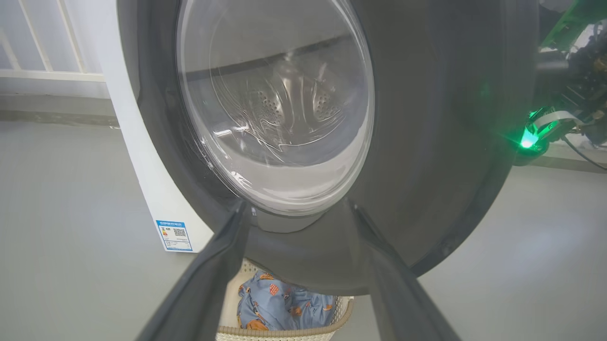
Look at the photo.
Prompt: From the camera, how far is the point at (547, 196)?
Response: Approximately 100 cm.

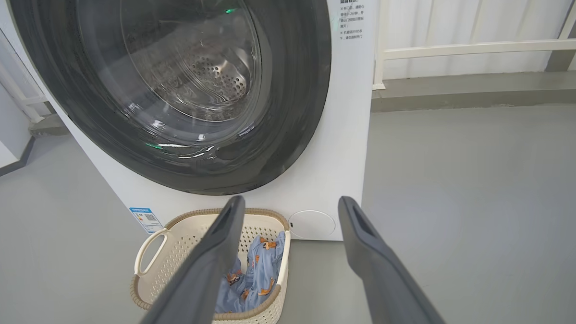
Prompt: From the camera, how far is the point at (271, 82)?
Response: Approximately 33 cm.

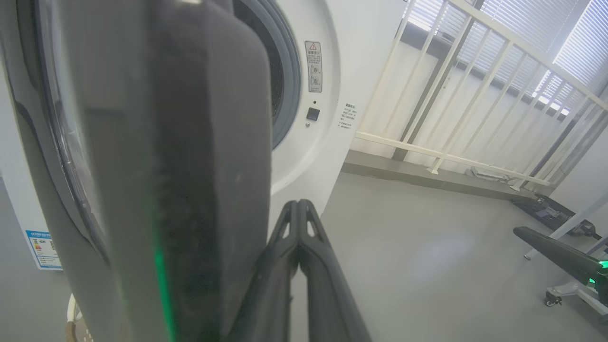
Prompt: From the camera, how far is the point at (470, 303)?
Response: Approximately 74 cm.

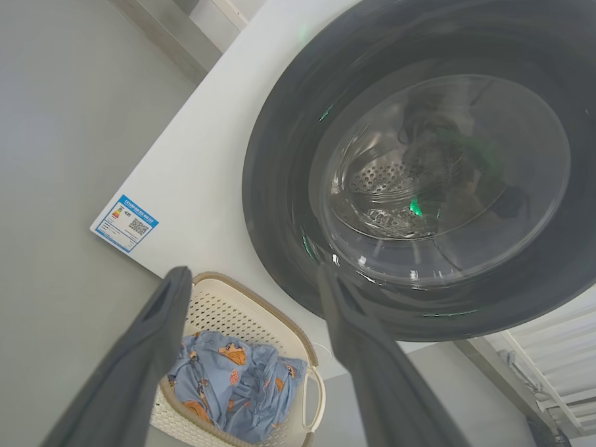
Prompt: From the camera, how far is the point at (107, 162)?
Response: Approximately 61 cm.

